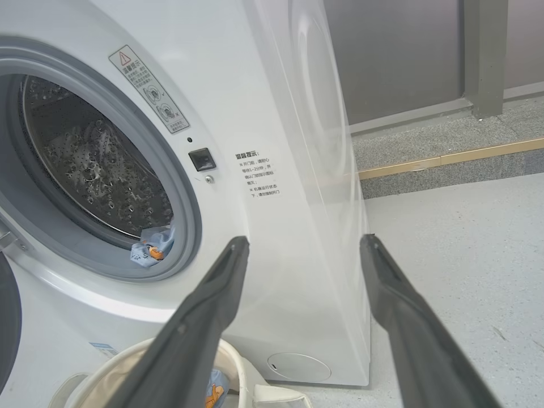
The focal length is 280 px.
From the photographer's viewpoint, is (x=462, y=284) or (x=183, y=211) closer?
(x=183, y=211)

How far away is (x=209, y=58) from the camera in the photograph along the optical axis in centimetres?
22.0

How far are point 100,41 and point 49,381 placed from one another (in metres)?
0.642

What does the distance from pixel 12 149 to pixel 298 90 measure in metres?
0.435

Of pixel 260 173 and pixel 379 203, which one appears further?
pixel 379 203

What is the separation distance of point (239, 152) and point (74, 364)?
2.144 feet

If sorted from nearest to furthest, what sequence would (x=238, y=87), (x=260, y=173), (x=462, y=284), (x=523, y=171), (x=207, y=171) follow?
(x=238, y=87) < (x=260, y=173) < (x=207, y=171) < (x=462, y=284) < (x=523, y=171)

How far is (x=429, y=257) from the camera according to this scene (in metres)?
0.655

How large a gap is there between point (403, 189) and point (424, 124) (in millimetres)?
327

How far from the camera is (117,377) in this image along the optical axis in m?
0.487

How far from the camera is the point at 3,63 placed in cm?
29.3

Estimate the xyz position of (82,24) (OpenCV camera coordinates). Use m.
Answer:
(-0.163, -0.154, 0.249)

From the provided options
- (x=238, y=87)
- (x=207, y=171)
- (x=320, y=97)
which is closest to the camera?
(x=238, y=87)

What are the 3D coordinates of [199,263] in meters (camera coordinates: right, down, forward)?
(-0.100, 0.082, 0.402)

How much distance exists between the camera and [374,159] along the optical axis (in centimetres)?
94.9

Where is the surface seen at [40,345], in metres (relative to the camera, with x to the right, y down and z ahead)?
(-0.443, 0.271, 0.564)

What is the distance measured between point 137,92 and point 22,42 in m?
0.121

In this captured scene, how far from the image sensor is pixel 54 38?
0.868 ft

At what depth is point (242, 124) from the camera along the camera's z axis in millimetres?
243

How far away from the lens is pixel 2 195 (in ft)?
1.408

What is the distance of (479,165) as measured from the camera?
79.1cm

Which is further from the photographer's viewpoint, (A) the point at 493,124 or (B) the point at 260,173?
(A) the point at 493,124

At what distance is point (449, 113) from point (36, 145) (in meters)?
1.192
